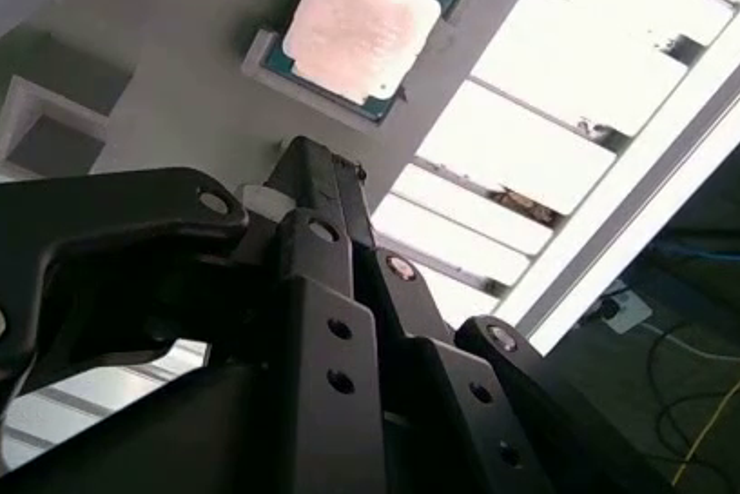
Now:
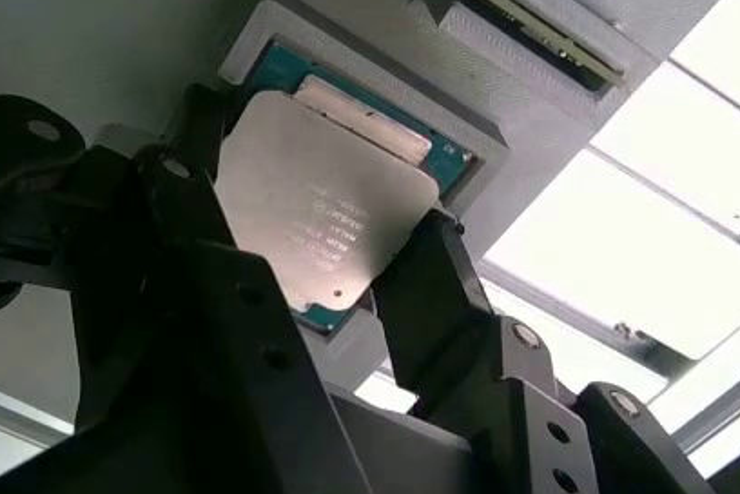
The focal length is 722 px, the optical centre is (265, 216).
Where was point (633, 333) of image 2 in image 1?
[592, 128]
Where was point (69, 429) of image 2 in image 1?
hidden
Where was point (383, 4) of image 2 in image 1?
out of view
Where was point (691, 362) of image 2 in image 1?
[630, 139]
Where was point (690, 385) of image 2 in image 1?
[632, 158]
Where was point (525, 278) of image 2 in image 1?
[507, 83]
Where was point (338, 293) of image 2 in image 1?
[383, 86]
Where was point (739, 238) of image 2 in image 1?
[653, 47]
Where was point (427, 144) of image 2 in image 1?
out of view
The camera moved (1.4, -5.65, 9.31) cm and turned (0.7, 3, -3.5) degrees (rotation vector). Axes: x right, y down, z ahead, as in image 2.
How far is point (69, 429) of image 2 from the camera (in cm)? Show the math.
Same point in image 1: hidden, so can't triangulate
Estimated depth ≈ 21.6 cm
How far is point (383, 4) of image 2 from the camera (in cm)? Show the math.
Same point in image 1: out of view, so can't triangulate
Estimated depth ≈ 14.0 cm
